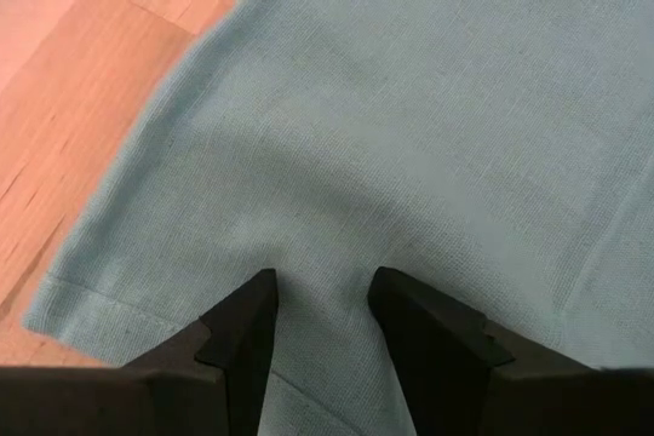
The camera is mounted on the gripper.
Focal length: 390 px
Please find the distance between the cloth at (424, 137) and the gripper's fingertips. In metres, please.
approx 0.049 metres
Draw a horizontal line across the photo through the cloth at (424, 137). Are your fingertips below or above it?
below
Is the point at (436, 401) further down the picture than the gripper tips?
yes
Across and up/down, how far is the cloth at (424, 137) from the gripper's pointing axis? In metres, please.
0.025 metres to the right; 0.041 metres up
